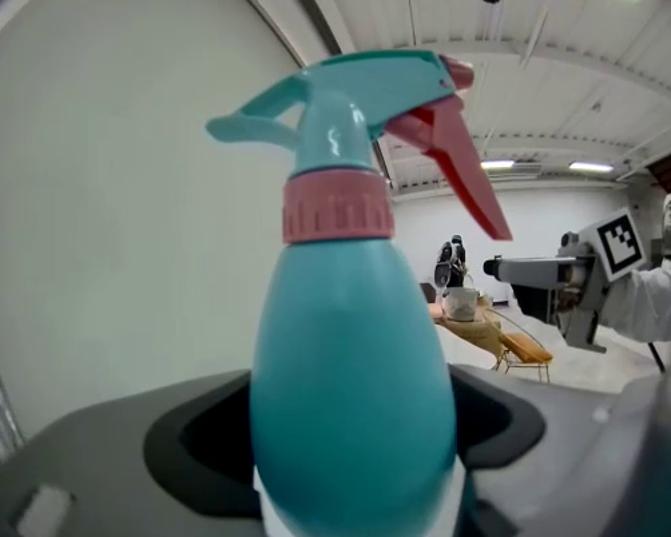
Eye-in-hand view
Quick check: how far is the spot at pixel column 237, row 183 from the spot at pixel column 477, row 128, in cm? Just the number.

296.9

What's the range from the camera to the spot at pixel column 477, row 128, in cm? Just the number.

196.0

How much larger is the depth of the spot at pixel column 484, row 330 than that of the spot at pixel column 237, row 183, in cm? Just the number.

87.8

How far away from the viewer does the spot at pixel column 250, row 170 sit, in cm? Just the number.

67.6

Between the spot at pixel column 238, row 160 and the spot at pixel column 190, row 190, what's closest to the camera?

spot at pixel column 190, row 190

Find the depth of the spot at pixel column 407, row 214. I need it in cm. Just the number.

384.8

